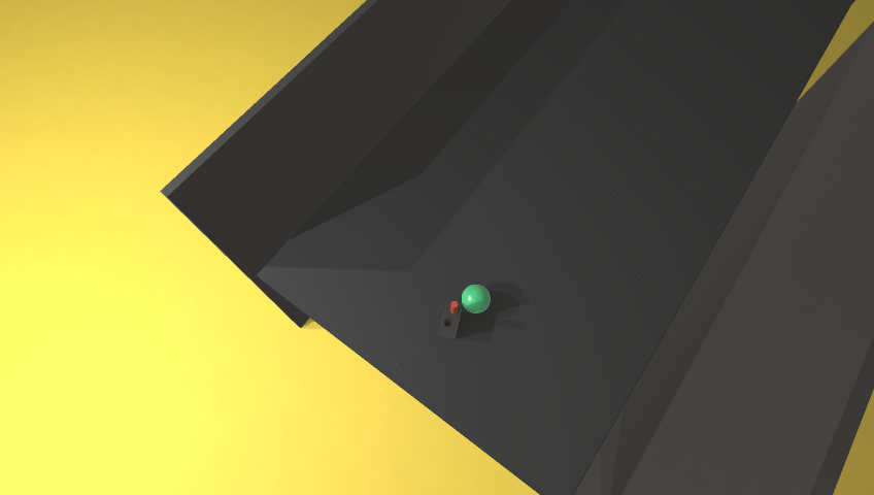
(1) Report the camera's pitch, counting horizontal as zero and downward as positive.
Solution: 66°
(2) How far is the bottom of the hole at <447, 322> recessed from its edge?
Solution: 2.5 cm
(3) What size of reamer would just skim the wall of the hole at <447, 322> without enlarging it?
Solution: 1.8 cm
